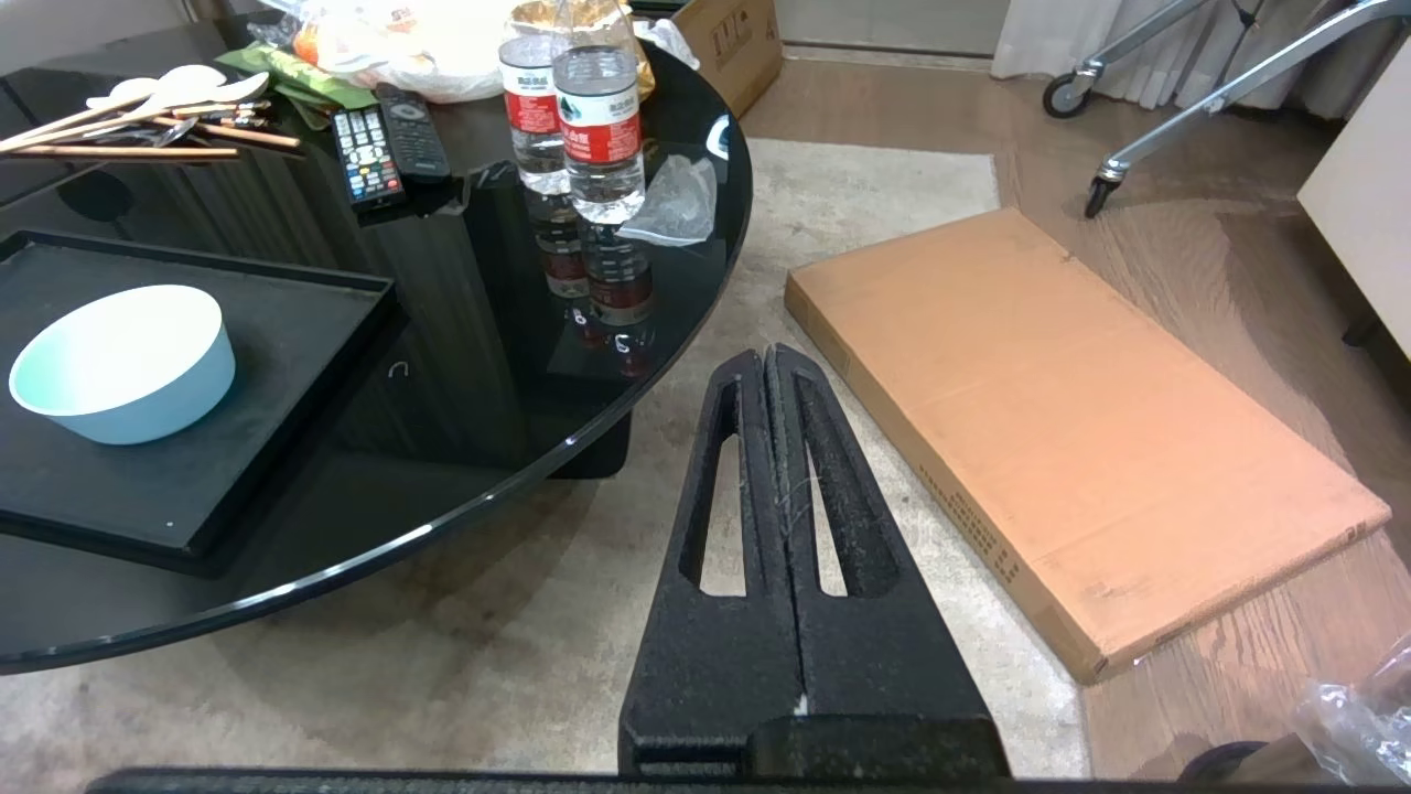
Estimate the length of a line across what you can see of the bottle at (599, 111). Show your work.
Real size ≈ 6.1 cm
Opposite edges: (559, 114), (637, 109)
Size in the image = √((637 - 559)² + (114 - 109)²) = 78 px
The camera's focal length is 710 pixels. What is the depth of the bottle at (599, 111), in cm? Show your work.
Distance = focal length · real size / size in the image = 710 · 6.1 / 78 = 55.5 cm
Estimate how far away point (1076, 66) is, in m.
1.660
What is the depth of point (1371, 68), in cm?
148.9
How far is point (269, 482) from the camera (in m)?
0.441
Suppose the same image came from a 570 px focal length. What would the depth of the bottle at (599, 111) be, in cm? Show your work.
Distance = focal length · real size / size in the image = 570 · 6.1 / 78 = 44.6 cm
